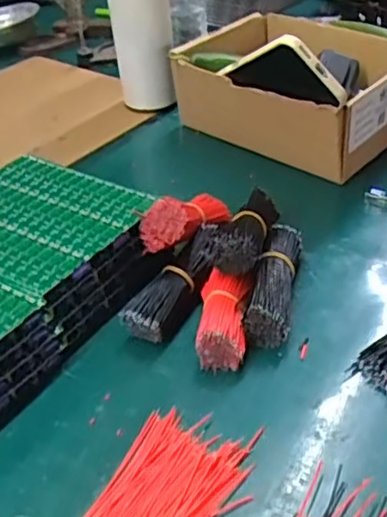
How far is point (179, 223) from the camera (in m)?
0.459
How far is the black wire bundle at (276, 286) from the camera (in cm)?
44.4
